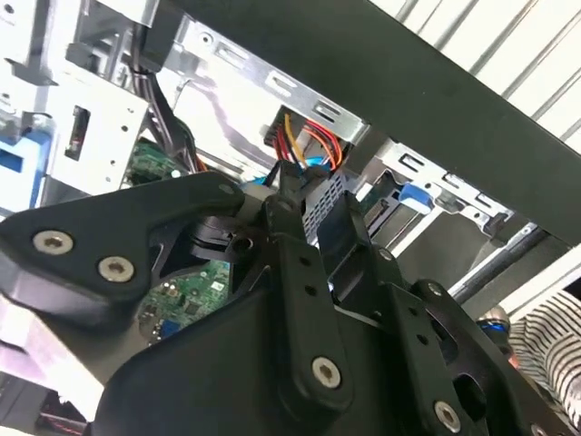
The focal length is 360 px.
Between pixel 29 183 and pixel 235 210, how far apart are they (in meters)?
0.124

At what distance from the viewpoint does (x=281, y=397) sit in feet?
0.204

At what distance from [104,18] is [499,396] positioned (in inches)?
7.81

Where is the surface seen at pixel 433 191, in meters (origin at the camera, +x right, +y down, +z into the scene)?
(0.075, -0.013, 0.186)

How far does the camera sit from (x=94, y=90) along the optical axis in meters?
0.154

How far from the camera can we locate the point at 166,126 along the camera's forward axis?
7.94 inches

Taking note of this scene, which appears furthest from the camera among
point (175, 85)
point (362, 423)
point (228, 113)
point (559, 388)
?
point (559, 388)

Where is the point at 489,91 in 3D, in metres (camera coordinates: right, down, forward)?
(0.080, -0.050, 0.142)

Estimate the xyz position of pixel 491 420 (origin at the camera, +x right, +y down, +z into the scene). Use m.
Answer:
(0.047, 0.047, 0.083)

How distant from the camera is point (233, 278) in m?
0.107

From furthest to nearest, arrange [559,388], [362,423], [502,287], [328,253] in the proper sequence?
[559,388], [502,287], [328,253], [362,423]

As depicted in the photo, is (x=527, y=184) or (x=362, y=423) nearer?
(x=362, y=423)

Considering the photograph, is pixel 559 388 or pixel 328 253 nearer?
pixel 328 253

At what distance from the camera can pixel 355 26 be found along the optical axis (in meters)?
0.130

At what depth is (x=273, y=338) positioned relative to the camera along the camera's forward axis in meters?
0.072

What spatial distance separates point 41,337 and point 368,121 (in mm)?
131

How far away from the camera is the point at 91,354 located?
6.3cm

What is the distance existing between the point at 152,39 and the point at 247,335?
120mm

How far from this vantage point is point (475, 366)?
0.095m

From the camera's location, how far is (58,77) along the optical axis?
15.1 centimetres

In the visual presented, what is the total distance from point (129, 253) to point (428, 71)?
0.125 meters

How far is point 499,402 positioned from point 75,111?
18.7cm

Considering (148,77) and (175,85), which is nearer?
(148,77)
